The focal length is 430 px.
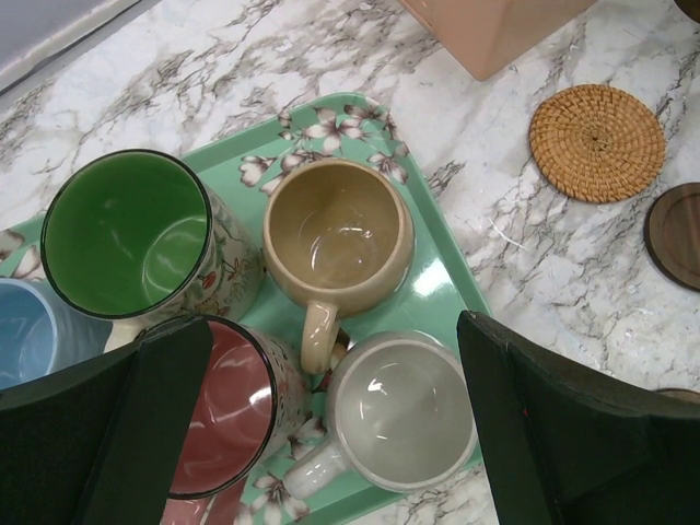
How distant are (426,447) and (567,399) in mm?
213

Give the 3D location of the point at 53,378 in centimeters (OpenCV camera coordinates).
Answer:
(-6.3, 2.3, 8.8)

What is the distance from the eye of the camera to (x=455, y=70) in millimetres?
380

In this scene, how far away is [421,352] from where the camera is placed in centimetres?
24.5

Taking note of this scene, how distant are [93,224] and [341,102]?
0.704ft

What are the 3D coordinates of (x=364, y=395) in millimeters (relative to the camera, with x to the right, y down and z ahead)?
(8, 91, 307)

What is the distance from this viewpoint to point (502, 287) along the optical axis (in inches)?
13.10

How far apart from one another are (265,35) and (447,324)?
31.6cm

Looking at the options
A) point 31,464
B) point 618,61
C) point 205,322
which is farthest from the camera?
point 618,61

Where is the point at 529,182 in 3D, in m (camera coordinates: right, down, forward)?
(0.145, -0.071, 0.351)

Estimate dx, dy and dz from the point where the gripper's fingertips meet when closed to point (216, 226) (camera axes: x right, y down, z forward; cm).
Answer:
(-7.1, -4.2, 9.3)

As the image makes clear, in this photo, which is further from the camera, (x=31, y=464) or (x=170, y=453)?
(x=170, y=453)

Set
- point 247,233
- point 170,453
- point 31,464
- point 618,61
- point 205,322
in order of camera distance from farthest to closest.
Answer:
point 618,61 → point 247,233 → point 205,322 → point 170,453 → point 31,464

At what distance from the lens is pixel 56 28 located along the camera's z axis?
16.52 inches

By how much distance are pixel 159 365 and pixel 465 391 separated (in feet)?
0.571

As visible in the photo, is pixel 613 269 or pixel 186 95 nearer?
pixel 613 269

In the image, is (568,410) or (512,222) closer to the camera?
(568,410)

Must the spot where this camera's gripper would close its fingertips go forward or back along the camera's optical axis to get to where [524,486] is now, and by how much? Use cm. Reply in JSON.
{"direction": "back", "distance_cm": 5.3}

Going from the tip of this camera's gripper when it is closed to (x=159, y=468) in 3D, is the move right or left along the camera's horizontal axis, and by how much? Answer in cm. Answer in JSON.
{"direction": "left", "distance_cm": 4.3}

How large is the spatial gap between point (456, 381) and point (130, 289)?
9.33 inches

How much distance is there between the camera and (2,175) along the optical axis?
38.8cm

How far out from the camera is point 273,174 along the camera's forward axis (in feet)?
1.193

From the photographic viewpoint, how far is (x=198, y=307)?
0.260 m

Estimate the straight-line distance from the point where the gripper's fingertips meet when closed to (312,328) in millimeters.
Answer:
106

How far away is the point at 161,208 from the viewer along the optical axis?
30.8 cm

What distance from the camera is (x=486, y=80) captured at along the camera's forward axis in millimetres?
376

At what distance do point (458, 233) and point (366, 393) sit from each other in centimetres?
14.4
